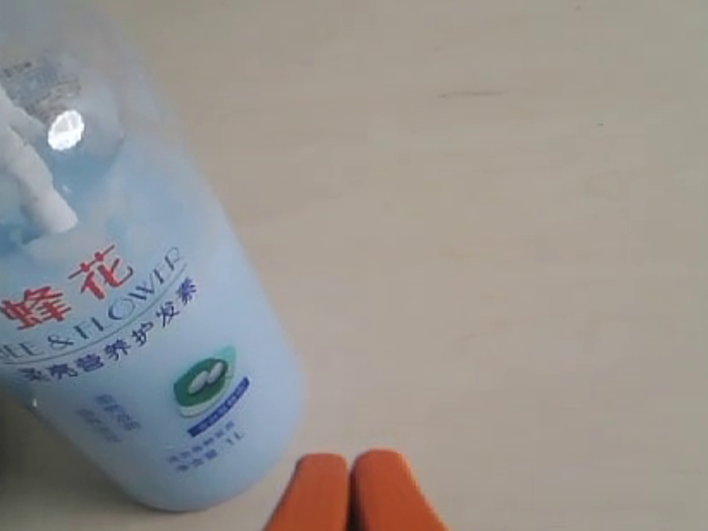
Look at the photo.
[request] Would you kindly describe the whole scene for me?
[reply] A translucent bottle of pale blue product, with red Chinese characters and other printing on it, is at the left on a light wood-look surface. Two orange gripper tips point in from the bottom edge. The rest of the surface is mostly empty.
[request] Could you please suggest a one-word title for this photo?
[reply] Bottle
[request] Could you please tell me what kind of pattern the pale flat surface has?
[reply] Faint wood grain
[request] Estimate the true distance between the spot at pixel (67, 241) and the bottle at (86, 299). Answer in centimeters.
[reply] About 1.8 cm.
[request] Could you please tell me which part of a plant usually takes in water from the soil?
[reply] The roots
